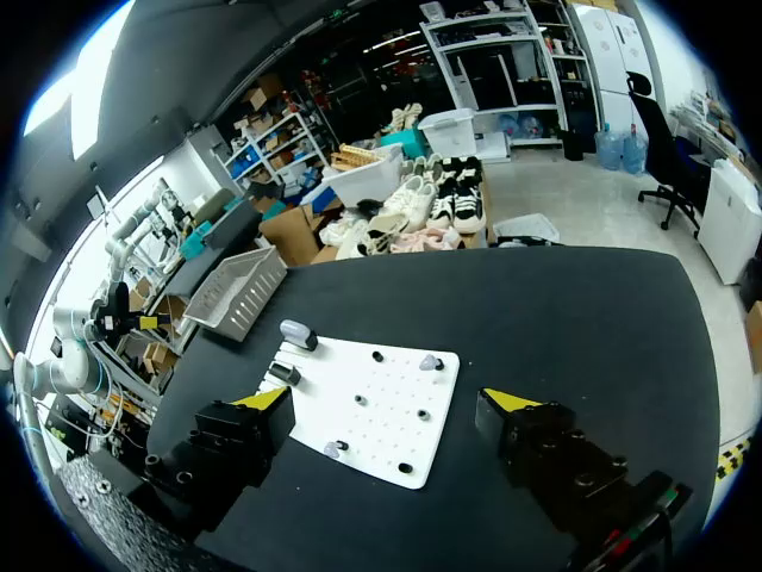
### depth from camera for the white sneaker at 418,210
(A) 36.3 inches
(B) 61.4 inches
A

